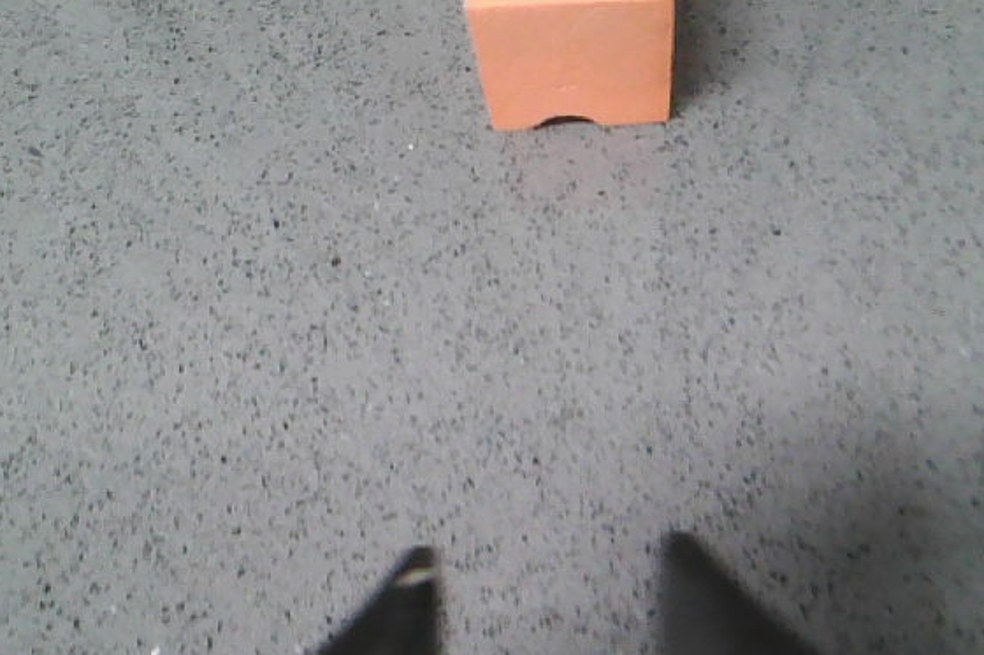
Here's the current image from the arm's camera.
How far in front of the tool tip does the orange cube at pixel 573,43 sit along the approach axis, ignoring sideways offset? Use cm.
18.6 cm.

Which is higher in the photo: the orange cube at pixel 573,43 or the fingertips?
The orange cube at pixel 573,43.

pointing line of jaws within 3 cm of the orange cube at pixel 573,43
No.

